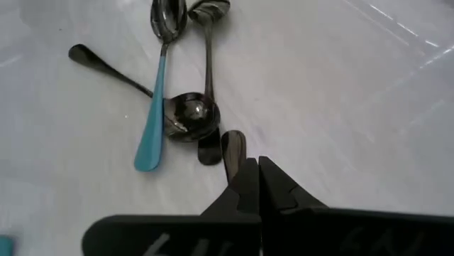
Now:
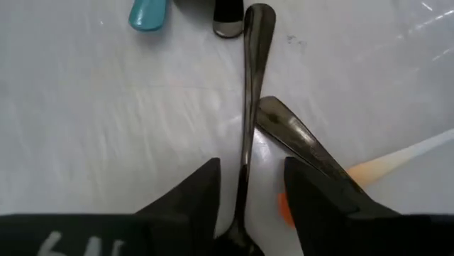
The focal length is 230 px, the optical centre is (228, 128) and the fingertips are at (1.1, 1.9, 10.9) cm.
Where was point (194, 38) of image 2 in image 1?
[185, 164]
